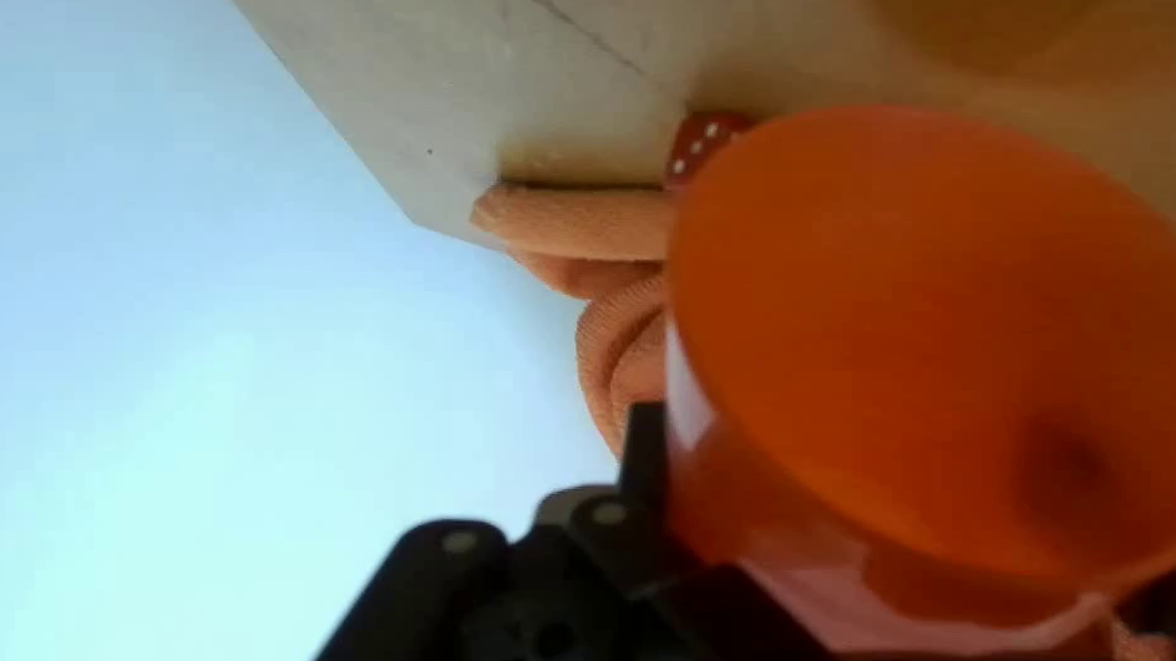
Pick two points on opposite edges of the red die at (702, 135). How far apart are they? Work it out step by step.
True span ≈ 1.8 cm
Edge pixels: (664, 170), (729, 112)
Apparent span = √((729 − 664)² + (170 − 112)²) = 87 px
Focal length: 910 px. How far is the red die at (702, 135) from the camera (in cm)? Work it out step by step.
Depth = focal length × true span / apparent span = 910 × 1.8 / 87 = 18.8 cm
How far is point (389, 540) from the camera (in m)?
0.498
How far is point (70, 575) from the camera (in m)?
0.482
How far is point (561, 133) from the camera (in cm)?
22.9
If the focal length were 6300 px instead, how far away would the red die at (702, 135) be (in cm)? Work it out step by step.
Depth = focal length × true span / apparent span = 6300 × 1.8 / 87 = 130.3 cm
